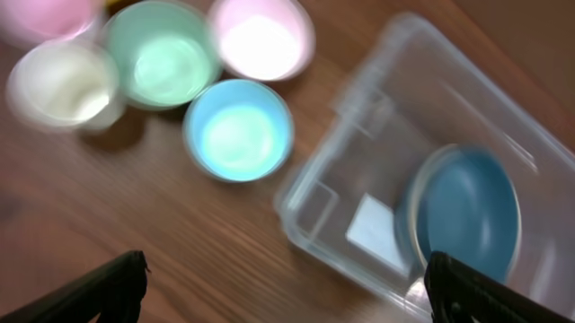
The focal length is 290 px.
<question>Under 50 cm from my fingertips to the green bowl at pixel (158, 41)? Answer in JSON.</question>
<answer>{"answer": true}</answer>
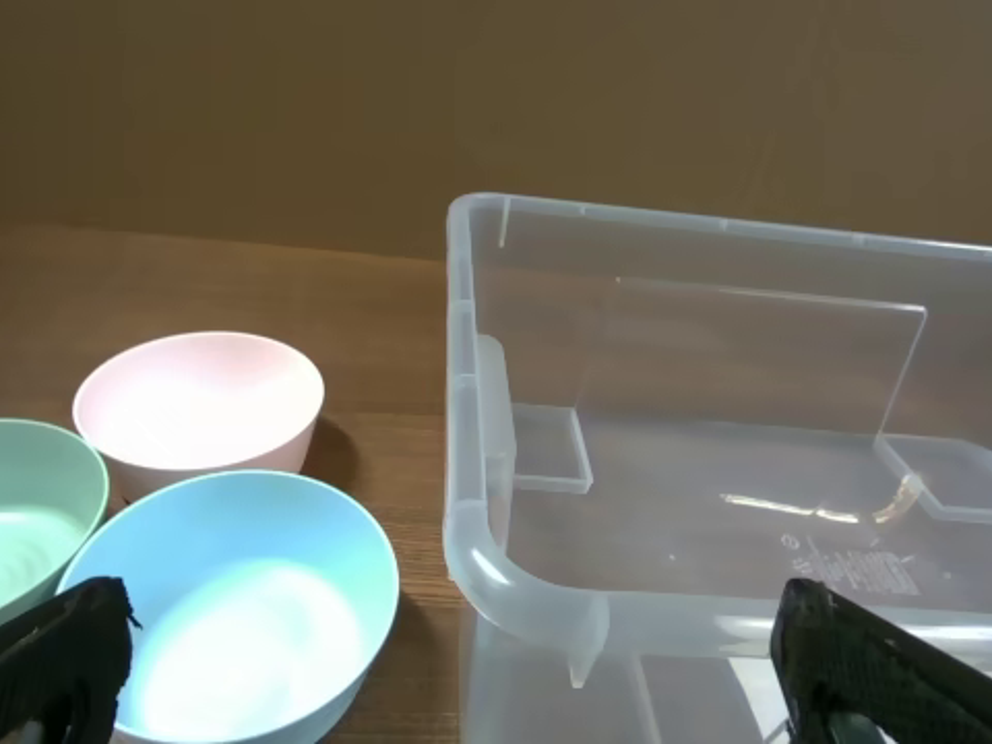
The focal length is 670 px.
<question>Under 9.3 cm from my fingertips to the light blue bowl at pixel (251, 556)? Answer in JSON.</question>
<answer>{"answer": false}</answer>
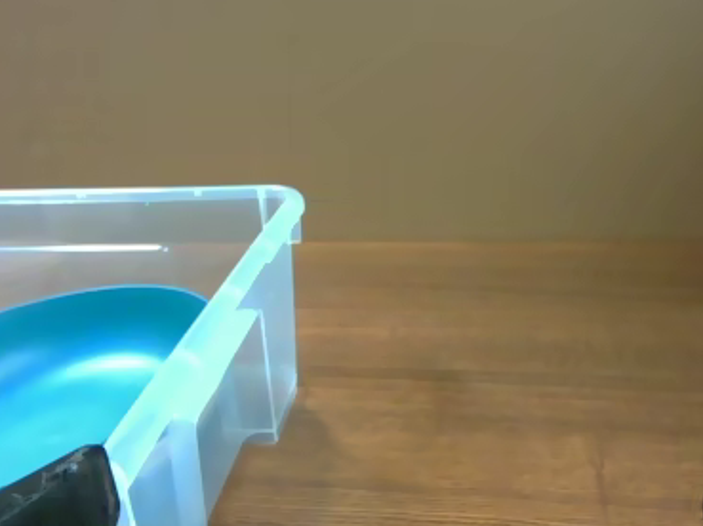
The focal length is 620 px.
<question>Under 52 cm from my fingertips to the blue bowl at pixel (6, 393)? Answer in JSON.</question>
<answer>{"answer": true}</answer>
